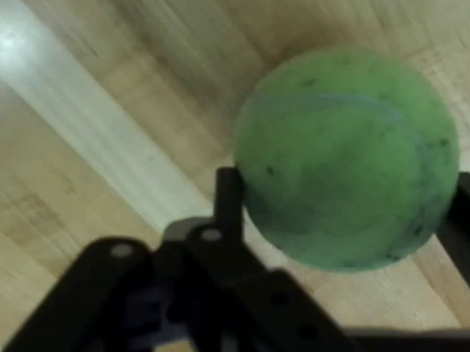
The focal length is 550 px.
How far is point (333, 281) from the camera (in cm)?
24.6
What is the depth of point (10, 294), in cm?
24.5
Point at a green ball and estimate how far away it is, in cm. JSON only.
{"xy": [345, 156], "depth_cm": 14.3}
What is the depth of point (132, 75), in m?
0.197
